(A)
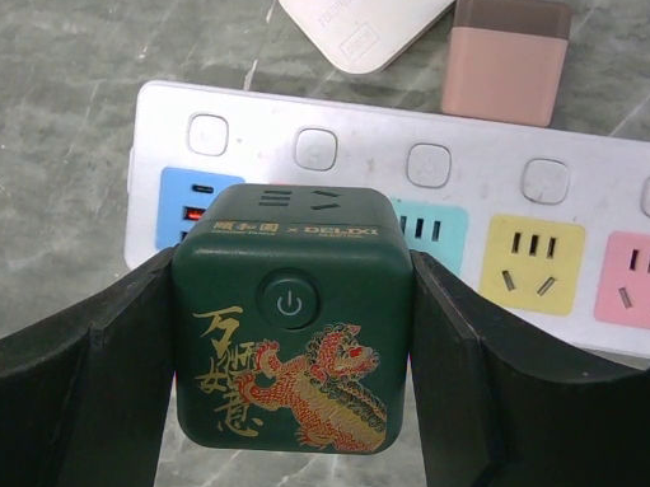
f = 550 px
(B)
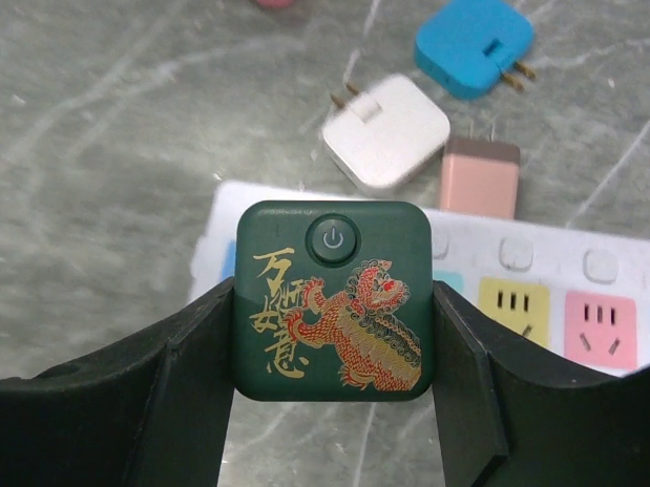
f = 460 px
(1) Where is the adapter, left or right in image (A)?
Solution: right
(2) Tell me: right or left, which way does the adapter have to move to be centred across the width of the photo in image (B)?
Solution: left
